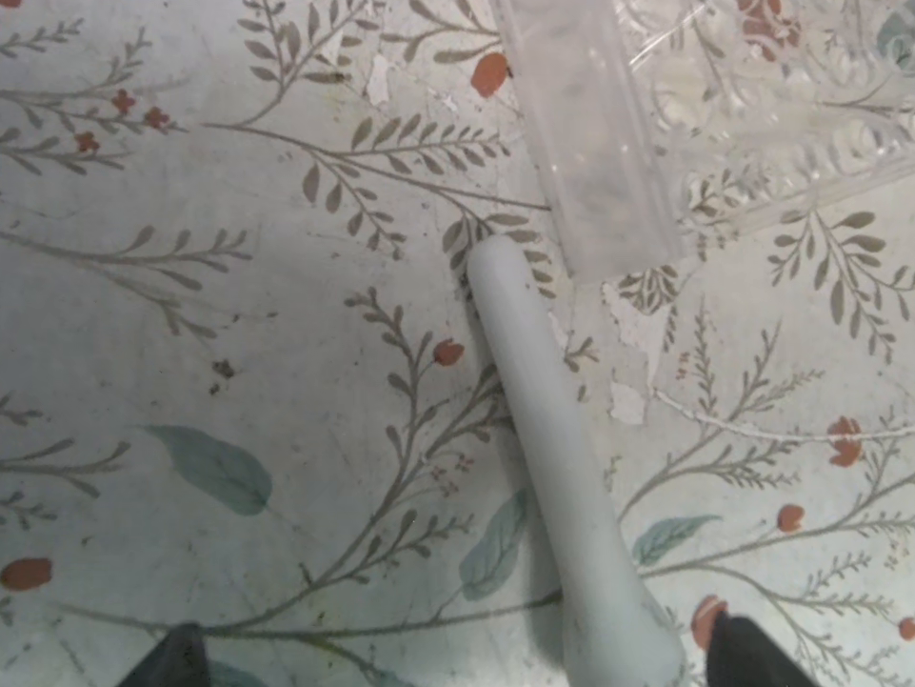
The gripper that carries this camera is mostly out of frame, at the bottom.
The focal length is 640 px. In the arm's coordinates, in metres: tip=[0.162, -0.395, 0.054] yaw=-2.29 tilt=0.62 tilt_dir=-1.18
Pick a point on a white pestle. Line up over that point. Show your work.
White pestle: pixel (546, 473)
Spot straight below the gripper: (392, 571)
Offset right in the picture ≈ 0.030 m
Offset up in the picture ≈ 0.019 m
Picture right, in the arm's axes = (cos(yaw), sin(yaw)) = (cos(-2.29), sin(-2.29)) = (-0.659, -0.752)
Picture up, in the arm's axes = (-sin(yaw), cos(yaw)) = (0.752, -0.659)
Move = offset right * picture right + offset up * picture up = 0.030 * (-0.659, -0.752) + 0.019 * (0.752, -0.659) = (-0.005, -0.035) m
Target = tip + move = (0.162, -0.395) + (-0.005, -0.035) = (0.157, -0.430) m
Length of the move = sqrt((-0.005)^2 + (-0.035)^2) = 0.035 m
Lined up before the move (within 0.02 m)? 0.035 >= 0.02, so no
